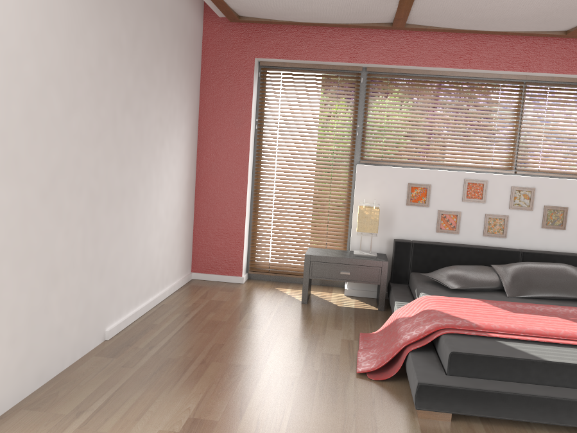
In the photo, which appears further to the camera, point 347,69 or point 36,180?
point 347,69

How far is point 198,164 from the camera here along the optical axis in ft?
17.6

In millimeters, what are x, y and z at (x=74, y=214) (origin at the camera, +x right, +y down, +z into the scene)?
(-1156, -12, 3094)

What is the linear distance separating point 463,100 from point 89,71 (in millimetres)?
3400

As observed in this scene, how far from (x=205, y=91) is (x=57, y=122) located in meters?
2.58

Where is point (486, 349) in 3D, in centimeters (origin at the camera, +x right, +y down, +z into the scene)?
(103, 69, 294)

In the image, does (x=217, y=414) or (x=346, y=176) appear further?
(x=346, y=176)

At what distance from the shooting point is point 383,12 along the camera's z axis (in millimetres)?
4314

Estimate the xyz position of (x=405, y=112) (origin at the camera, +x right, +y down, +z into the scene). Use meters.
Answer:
(1.09, -0.97, 5.28)

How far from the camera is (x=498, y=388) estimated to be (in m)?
2.75

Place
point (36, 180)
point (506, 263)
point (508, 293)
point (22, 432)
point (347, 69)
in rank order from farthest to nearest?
point (347, 69), point (506, 263), point (508, 293), point (36, 180), point (22, 432)

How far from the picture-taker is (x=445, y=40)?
16.4 feet

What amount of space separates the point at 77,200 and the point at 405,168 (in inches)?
116

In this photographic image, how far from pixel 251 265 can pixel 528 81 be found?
309 cm

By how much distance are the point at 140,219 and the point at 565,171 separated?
12.4ft

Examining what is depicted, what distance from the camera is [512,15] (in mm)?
3977

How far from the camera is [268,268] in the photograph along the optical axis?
5572mm

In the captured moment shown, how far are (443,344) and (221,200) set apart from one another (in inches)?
113

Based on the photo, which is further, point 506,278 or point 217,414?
point 506,278

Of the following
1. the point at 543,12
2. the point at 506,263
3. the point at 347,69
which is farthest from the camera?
the point at 347,69

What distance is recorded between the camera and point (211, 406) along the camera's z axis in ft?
9.11

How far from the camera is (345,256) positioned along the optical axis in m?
4.82

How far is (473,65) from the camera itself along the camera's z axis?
5.00 metres
